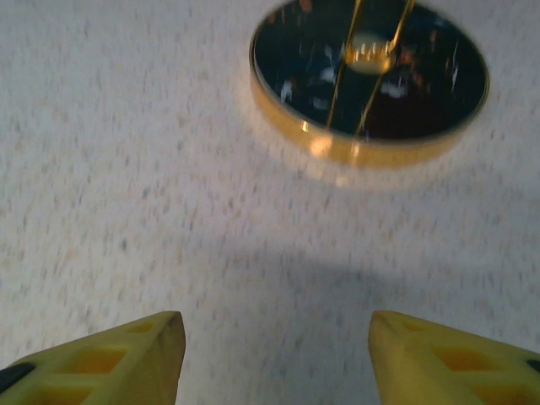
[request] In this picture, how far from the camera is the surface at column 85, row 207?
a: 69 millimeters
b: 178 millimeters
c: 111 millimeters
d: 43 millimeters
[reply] b
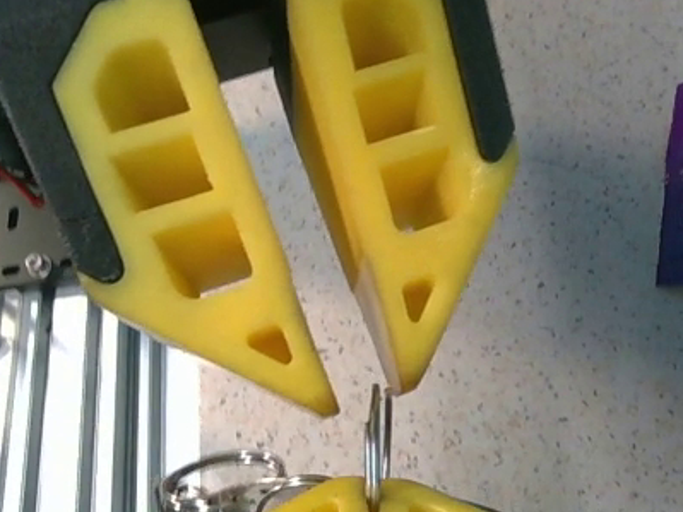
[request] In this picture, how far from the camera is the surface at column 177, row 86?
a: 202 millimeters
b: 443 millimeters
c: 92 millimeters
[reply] c
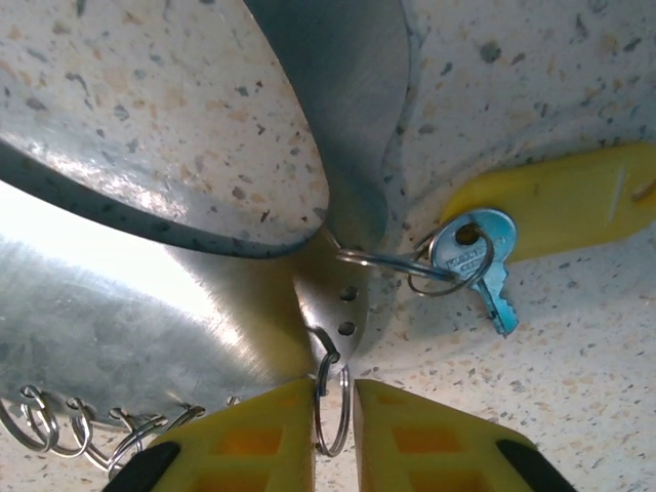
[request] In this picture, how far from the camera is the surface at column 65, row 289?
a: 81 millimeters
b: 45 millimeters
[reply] a
